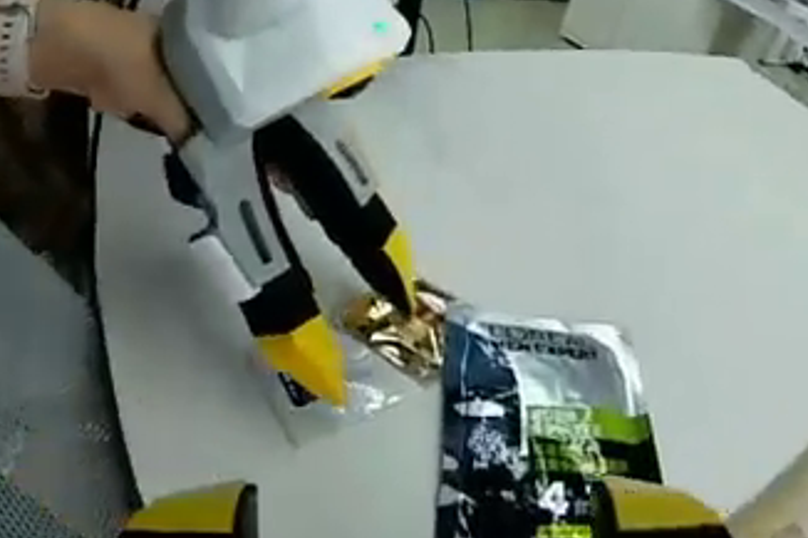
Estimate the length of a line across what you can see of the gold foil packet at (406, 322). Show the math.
Physical size ≈ 5.3 cm
Edges: (357, 298), (442, 340)
Size in the image = √((442 − 357)² + (340 − 298)²) = 95 px
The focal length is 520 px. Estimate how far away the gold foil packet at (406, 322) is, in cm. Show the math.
Depth = focal length × physical size ÷ size in the image = 520 × 5.3 ÷ 95 = 29.0 cm
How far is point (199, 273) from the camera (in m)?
0.29
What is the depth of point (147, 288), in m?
0.27
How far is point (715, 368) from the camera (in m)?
0.30
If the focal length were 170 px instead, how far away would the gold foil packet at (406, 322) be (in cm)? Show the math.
Depth = focal length × physical size ÷ size in the image = 170 × 5.3 ÷ 95 = 9.5 cm
